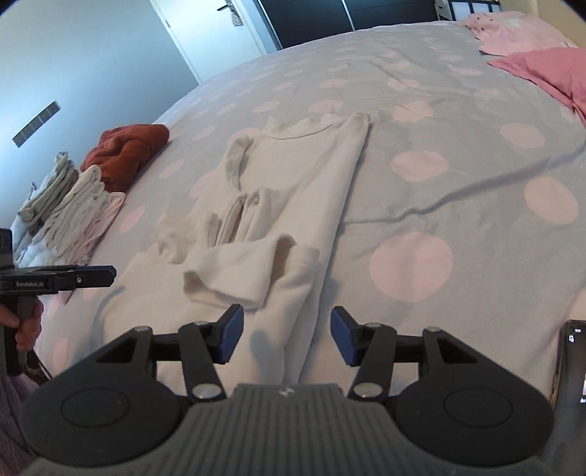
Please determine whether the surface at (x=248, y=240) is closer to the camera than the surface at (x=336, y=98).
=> Yes.
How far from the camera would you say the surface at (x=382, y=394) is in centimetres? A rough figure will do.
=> 5 centimetres.
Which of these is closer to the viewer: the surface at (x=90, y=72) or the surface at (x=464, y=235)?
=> The surface at (x=464, y=235).
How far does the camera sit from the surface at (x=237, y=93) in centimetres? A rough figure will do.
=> 85 centimetres.
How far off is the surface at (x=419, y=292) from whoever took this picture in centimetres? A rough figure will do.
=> 20 centimetres.
